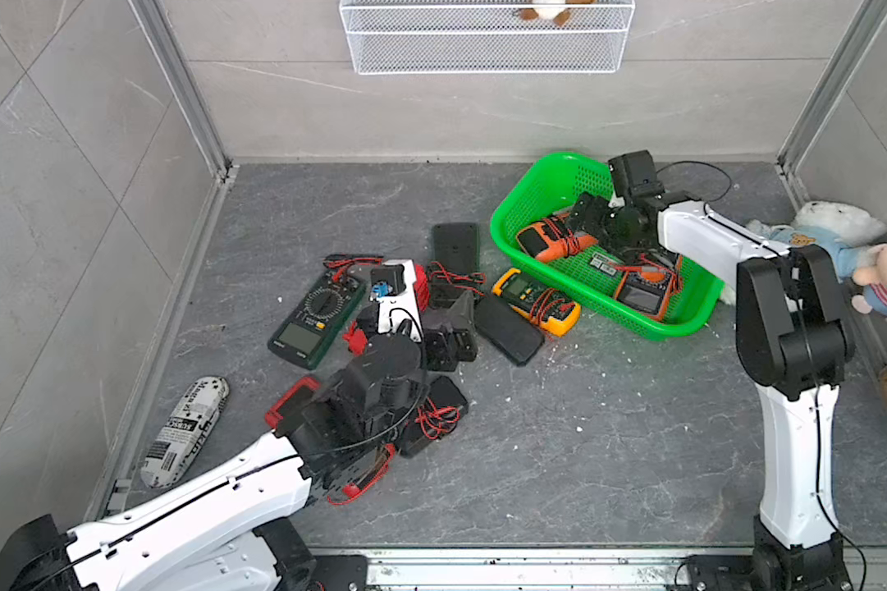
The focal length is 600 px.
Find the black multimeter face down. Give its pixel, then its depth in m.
(514, 334), 0.945 m
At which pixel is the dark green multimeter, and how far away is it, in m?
(302, 337), 0.955 m
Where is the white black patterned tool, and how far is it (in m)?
(200, 408), 0.866 m
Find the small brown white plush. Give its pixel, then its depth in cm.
(555, 1), 88.1 cm
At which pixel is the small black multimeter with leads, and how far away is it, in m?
(442, 407), 0.861 m
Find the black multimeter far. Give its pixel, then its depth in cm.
(454, 271), 101.9 cm
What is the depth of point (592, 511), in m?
0.81
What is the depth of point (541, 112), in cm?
117.2
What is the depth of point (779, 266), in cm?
61.5
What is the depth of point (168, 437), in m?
0.84
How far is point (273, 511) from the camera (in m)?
0.53
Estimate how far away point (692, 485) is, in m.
0.83
